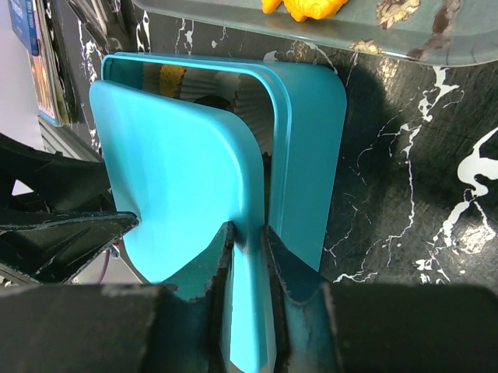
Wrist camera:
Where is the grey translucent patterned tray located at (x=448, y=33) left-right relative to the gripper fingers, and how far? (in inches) Just about 3.3in to the right.
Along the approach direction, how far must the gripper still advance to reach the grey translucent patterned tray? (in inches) About 1.9in.
